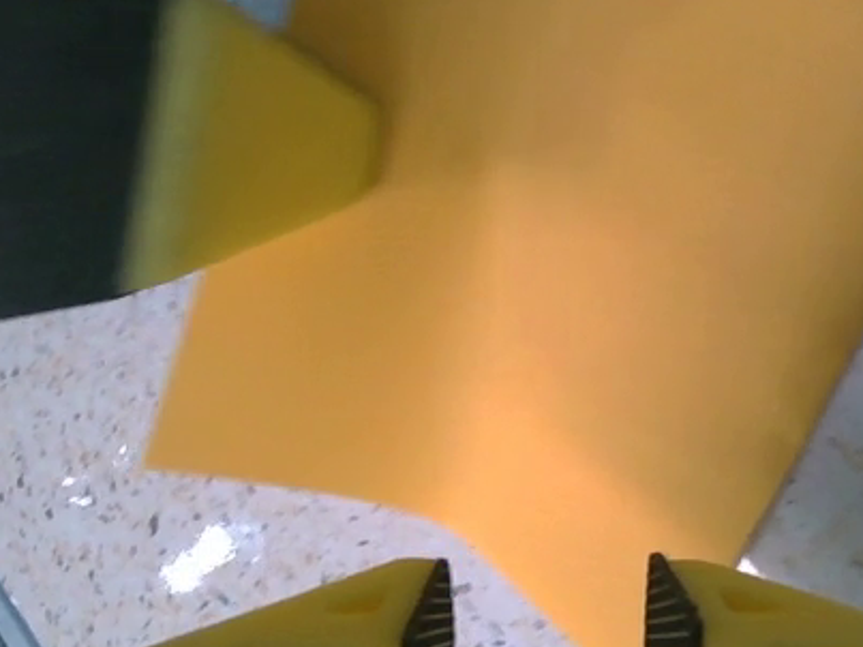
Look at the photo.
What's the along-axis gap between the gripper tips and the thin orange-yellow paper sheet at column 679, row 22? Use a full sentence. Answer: The fingertips would draw even with the thin orange-yellow paper sheet at column 679, row 22 after a forward move of 6.3cm.
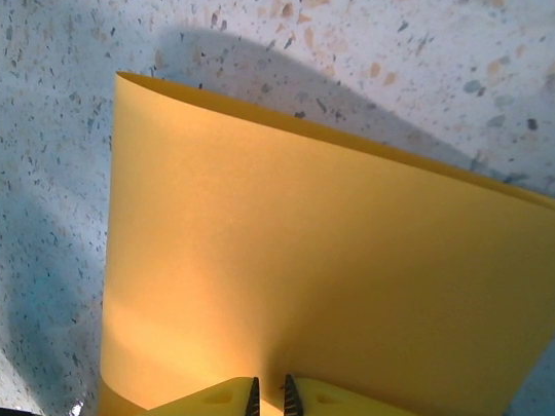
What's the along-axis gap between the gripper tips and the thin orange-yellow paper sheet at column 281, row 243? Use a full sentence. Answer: The fingertips would draw even with the thin orange-yellow paper sheet at column 281, row 243 after a forward move of 0.6cm.
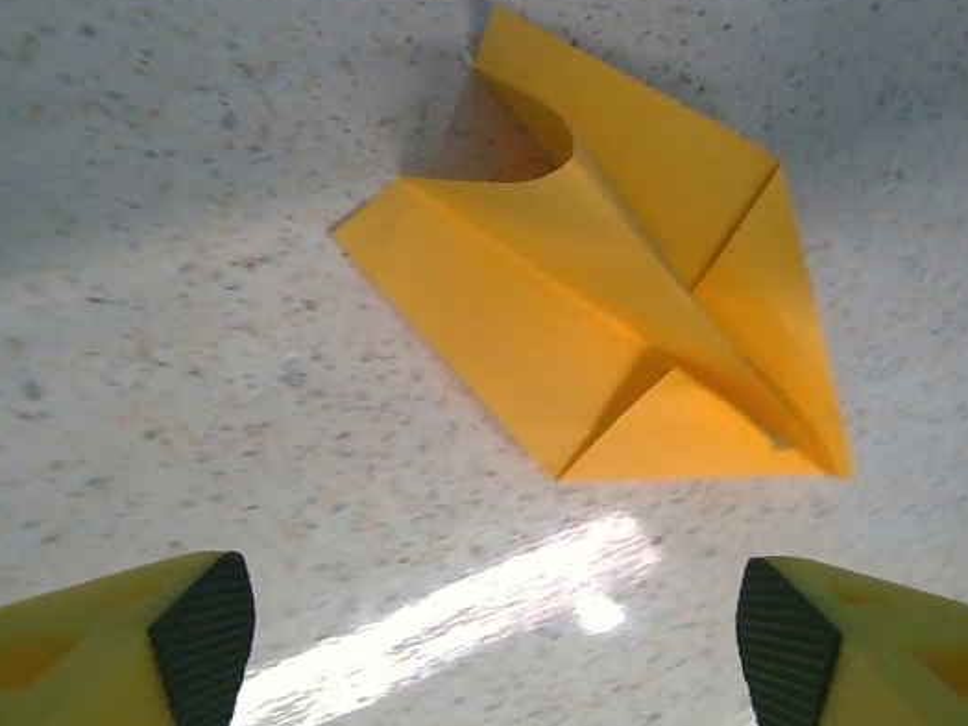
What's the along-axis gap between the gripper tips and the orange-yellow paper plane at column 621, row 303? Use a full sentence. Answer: The fingertips would draw even with the orange-yellow paper plane at column 621, row 303 after a forward move of 13.8cm.
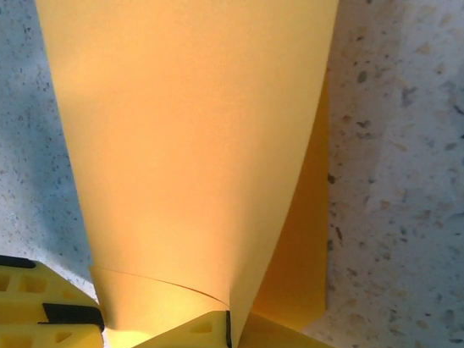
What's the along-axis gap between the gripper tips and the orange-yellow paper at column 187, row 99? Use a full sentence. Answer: The fingertips would draw even with the orange-yellow paper at column 187, row 99 after a forward move of 3.2cm.
